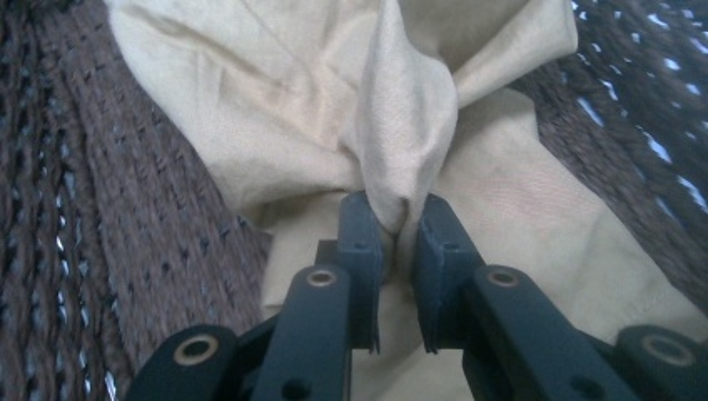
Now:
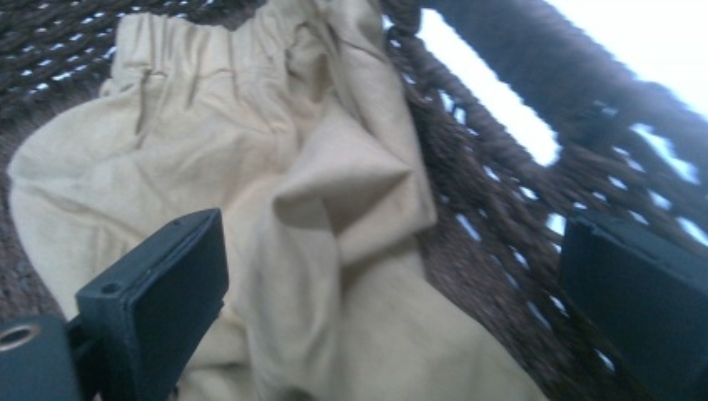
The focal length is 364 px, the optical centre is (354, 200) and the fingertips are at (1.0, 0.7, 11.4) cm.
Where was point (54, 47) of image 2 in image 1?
out of view
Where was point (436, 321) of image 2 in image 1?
[553, 190]
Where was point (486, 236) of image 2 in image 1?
[615, 121]
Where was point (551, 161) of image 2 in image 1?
out of view
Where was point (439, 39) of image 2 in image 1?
out of view
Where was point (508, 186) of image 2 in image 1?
[685, 33]
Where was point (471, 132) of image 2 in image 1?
out of view
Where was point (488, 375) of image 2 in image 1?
[603, 251]
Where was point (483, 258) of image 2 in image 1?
[608, 145]
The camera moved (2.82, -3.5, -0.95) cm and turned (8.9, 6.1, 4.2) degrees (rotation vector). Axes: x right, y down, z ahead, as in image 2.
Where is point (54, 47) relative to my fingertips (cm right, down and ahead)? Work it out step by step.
Same point in image 1: out of view, so can't triangulate
Depth ≈ 21.4 cm
Right of the camera ≈ -17.9 cm
Down from the camera ≈ -9.1 cm
From the fingertips = (right, down, depth) − fingertips = (-17.9, -9.1, 21.4) − (1.0, 0.7, 11.4) = (-18.9, -9.8, 10.0) cm
Between the fingers? no
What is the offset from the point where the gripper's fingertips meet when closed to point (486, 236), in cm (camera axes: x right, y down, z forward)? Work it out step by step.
Same point in image 1: (615, 121)
Lens distortion: small
Without the rotation = (615, 121) rotated by (-8.9, -6.1, -4.2) degrees = (551, 166)
Shift in y = 166 − 236 = -70 px
Pixels from centre = 166 − 200 = -34 px
Depth = (focal length × move down − pixels from centre × move ahead) / shift = (364 × (-3.5) − (-34) × (-0.95)) / (-70) = (-1274 − 32.3) / (-70) = -1306.3 / (-70) = 18.7 cm
Right of the camera = (x − centre x) × depth / focal length = (486 − 354) × 18.7 / 364 = 6.8 cm
Down from the camera = (y − centre y) × depth / focal length = (236 − 200) × 18.7 / 364 = 1.8 cm
From the fingertips = (right, down, depth) − fingertips = (6.8, 1.8, 18.7) − (1.0, 0.7, 11.4) = (5.8, 1.1, 7.3) cm
Between the fingers? no
